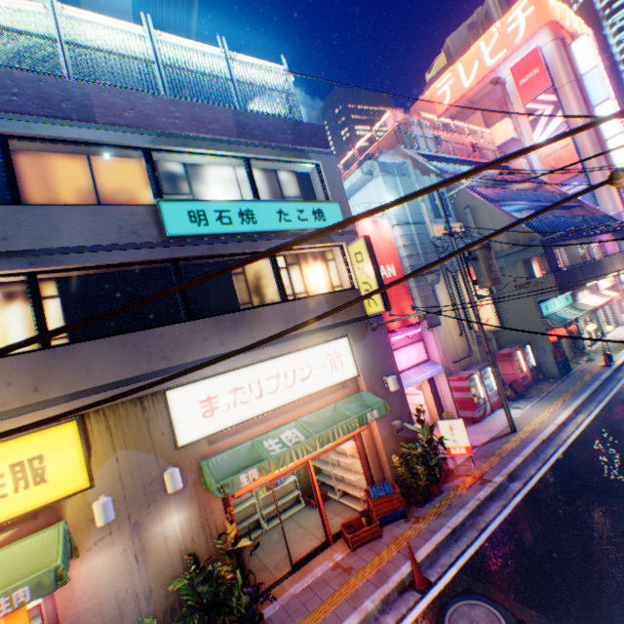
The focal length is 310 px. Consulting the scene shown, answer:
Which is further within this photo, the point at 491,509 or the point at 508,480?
the point at 508,480

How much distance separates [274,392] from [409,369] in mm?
8104

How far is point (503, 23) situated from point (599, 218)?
24889mm

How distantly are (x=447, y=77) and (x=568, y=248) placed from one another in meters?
30.2

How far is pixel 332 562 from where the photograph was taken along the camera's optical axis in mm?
7879

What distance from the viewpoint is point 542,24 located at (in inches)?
1211

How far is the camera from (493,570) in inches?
261

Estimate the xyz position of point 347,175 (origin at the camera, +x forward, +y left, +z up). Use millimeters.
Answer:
(30094, -3433, 13119)

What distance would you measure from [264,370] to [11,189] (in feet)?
21.8

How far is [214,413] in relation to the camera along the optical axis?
7469 mm

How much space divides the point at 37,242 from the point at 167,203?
275 centimetres

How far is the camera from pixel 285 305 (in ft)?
29.4

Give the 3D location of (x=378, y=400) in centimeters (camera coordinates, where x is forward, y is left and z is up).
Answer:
(926, -198, -262)

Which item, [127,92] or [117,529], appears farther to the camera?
[127,92]

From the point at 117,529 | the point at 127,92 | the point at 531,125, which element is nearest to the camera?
the point at 117,529

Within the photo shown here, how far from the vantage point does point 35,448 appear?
5.77 m

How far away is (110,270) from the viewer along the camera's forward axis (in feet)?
24.2

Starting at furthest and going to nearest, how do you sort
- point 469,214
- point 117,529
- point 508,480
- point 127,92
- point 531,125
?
point 531,125 > point 469,214 > point 508,480 > point 127,92 > point 117,529

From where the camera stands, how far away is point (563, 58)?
1196 inches

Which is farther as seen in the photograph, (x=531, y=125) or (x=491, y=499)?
(x=531, y=125)

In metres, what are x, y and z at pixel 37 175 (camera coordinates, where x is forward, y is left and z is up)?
(7.09, 6.24, 3.11)

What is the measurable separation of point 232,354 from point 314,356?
23.5 ft

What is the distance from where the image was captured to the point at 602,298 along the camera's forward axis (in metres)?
20.6
